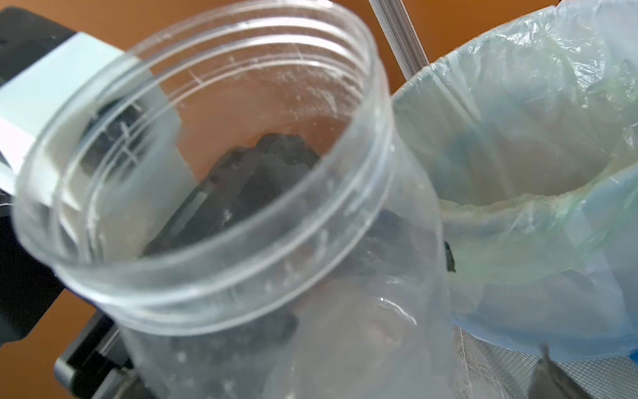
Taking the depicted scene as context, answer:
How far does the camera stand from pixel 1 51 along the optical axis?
0.091 metres

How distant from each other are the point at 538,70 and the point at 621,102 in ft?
0.259

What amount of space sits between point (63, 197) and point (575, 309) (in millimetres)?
251

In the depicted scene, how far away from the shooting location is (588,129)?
1.160 ft

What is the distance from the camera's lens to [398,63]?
79.7 centimetres

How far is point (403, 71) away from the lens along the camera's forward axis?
802mm

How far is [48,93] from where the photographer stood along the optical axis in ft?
0.292

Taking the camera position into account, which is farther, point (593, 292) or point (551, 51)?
point (551, 51)

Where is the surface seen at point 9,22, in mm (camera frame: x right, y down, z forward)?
(-74, -40, 96)

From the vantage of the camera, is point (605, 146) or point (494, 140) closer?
point (605, 146)

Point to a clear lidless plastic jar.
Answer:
[258, 209]

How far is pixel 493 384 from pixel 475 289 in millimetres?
251

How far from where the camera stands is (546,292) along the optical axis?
0.223m

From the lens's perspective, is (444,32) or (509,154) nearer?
(509,154)

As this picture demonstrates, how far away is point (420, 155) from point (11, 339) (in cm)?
32.9

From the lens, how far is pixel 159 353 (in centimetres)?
7.7

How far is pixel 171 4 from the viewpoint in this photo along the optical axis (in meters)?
0.627

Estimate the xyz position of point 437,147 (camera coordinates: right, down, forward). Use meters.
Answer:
(0.127, -0.052, 0.406)
